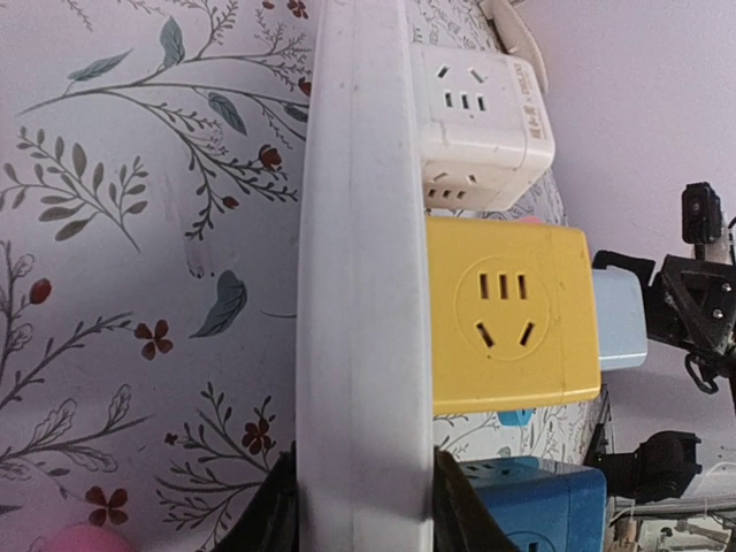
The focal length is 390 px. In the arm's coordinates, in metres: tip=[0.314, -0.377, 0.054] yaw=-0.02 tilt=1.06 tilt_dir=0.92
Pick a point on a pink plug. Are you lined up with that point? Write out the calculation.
Pink plug: at (81, 537)
Going straight down, the gripper lands at: (262, 449)
Offset right in the picture ≈ -0.063 m
Offset up in the picture ≈ -0.029 m
Picture right, in the arm's axes = (cos(yaw), sin(yaw)) = (cos(-0.02), sin(-0.02)) = (1.000, -0.020)
Picture up, in the arm's axes = (-sin(yaw), cos(yaw)) = (0.020, 1.000)
Move = offset right × picture right + offset up × picture up = -0.063 × (1.000, -0.020) + (-0.029) × (0.020, 1.000) = (-0.064, -0.028) m
Goal = tip + move = (0.314, -0.377) + (-0.064, -0.028) = (0.250, -0.405) m
Distance to move = √((-0.064)² + (-0.028)²) = 0.070 m
Lined up (within 0.02 m)? 0.070 ≥ 0.02, so no
